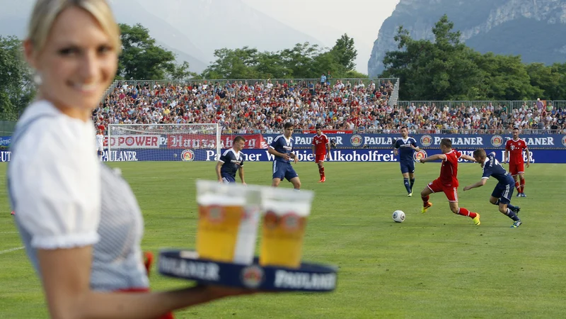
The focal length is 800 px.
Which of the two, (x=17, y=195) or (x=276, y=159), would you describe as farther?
(x=276, y=159)

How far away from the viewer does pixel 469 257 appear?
41.5ft

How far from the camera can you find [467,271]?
11273 millimetres

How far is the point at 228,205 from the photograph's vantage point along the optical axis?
2.05 meters

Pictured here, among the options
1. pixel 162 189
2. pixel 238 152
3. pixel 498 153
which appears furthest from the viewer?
pixel 498 153

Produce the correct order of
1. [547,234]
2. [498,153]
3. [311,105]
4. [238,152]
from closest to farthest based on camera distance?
1. [547,234]
2. [238,152]
3. [498,153]
4. [311,105]

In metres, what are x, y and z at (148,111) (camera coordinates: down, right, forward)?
(-3.71, -10.41, 62.31)

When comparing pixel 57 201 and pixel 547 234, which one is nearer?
pixel 57 201

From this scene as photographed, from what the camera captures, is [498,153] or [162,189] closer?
[162,189]

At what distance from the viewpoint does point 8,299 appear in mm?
9141

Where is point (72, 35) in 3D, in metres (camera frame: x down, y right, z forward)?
(-0.33, -0.56, 2.12)

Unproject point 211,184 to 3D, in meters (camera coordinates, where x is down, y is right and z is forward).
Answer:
(0.06, -0.18, 2.06)

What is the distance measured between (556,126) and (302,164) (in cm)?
1936

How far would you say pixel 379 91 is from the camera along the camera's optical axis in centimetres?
6381

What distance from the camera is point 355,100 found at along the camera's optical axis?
2472 inches

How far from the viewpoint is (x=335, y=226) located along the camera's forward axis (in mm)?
16828

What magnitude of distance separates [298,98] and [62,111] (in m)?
61.5

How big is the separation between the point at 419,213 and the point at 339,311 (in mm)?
11948

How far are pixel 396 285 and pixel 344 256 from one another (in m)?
2.49

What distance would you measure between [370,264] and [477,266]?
156 cm

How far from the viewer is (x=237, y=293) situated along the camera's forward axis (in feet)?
6.82

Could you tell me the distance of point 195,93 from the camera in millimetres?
64812

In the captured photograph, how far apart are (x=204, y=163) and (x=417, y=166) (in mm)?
12956
